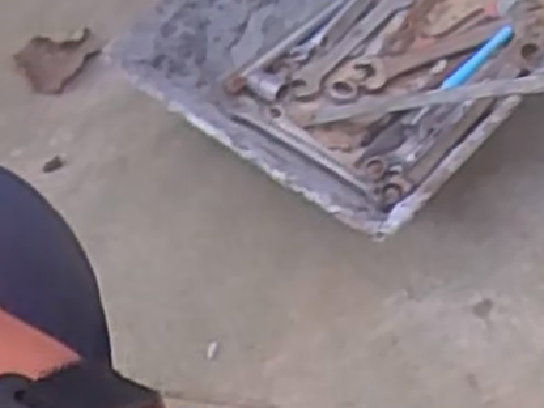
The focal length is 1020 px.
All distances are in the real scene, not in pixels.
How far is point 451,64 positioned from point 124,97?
0.30m

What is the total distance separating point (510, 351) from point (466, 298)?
54 millimetres

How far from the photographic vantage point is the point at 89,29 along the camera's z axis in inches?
40.54

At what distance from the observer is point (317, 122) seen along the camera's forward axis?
90.5 cm

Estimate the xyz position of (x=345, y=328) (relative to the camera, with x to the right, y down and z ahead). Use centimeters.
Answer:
(5.8, 9.8, 80.1)

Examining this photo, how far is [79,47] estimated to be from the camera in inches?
39.62

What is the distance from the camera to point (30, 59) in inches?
39.70

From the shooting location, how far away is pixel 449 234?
83.5 cm

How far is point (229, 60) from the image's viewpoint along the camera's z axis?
945 mm

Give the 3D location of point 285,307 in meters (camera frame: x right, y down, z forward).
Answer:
(0.012, 0.083, 0.817)

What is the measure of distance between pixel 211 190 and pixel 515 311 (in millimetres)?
274

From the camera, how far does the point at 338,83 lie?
0.93 m

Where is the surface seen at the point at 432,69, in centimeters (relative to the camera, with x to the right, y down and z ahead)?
(14.5, -12.1, 90.7)

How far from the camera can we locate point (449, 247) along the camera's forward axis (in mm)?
828

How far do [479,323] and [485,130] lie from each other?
15.3 cm

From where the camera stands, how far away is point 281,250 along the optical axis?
2.757 ft

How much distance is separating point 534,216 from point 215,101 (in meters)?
0.30

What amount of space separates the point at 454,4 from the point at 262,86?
204 mm
